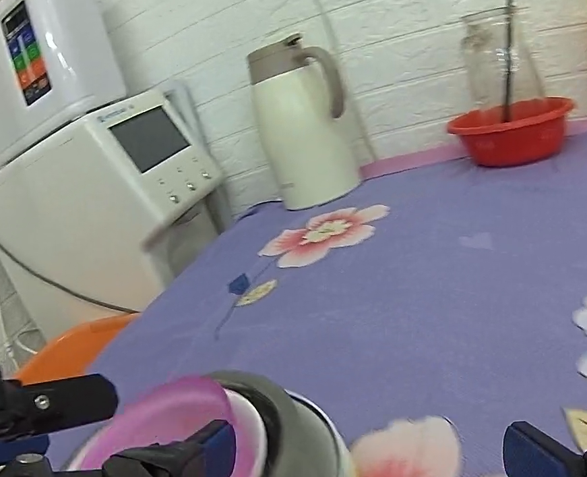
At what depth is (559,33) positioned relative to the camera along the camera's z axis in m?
0.661

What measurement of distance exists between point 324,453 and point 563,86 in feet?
2.372

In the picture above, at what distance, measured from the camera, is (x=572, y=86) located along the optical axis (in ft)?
2.249

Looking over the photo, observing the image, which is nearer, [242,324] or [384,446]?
[384,446]

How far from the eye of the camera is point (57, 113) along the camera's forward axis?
30.03 inches

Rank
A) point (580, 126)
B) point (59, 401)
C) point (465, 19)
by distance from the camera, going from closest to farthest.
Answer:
1. point (59, 401)
2. point (465, 19)
3. point (580, 126)

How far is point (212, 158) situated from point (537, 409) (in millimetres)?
797

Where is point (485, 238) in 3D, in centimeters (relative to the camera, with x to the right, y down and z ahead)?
(17.5, -0.2, 43.7)

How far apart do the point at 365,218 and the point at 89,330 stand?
1.907 ft

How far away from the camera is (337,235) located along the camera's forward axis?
584 millimetres

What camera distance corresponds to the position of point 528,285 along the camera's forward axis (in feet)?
1.108

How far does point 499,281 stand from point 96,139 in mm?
623

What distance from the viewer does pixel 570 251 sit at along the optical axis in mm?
354

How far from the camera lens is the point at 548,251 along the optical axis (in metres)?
0.369

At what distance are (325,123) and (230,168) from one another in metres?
0.275

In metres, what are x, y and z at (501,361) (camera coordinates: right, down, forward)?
(0.122, 0.071, 0.273)

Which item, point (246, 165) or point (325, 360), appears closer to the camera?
point (325, 360)

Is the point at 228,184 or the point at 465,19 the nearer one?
the point at 465,19

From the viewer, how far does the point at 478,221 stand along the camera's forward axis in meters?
0.478

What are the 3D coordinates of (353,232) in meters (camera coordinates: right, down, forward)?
(0.069, -0.007, 0.579)

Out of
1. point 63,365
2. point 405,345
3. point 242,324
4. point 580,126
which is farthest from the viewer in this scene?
point 63,365

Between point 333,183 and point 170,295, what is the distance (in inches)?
11.77

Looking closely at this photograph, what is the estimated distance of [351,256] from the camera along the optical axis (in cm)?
51.5
